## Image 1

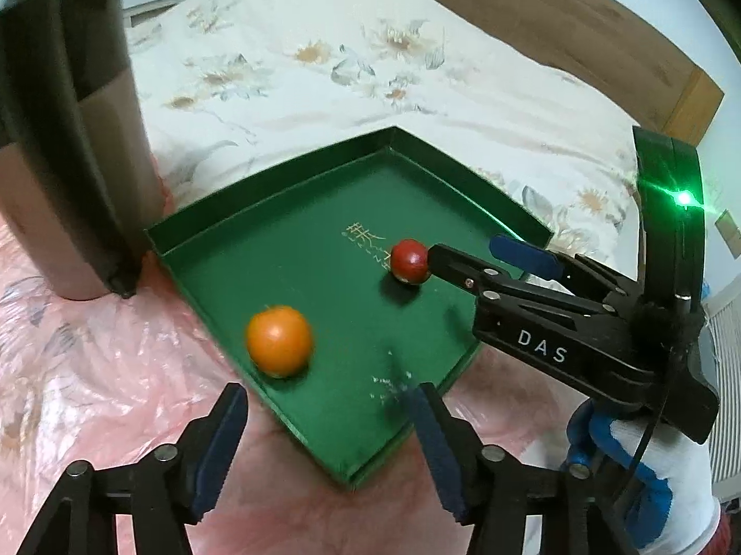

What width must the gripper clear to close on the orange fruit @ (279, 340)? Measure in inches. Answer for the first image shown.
1.5

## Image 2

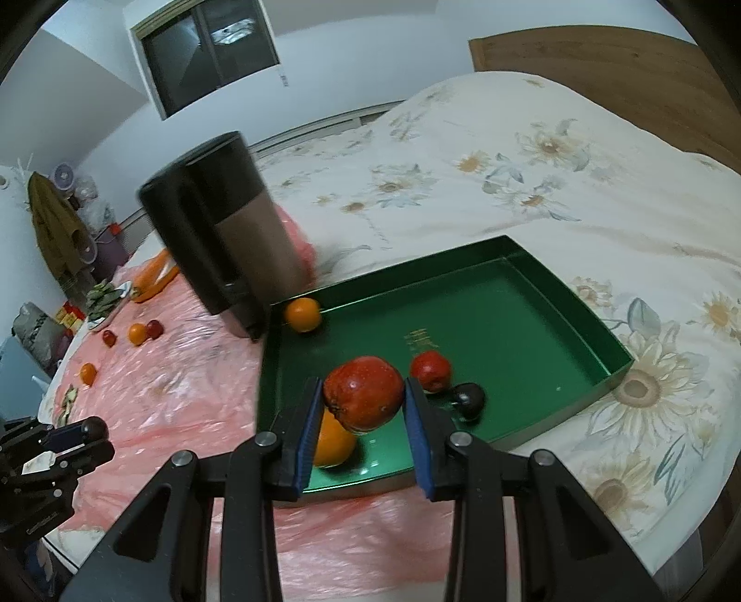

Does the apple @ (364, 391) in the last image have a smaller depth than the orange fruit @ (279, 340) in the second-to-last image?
Yes.

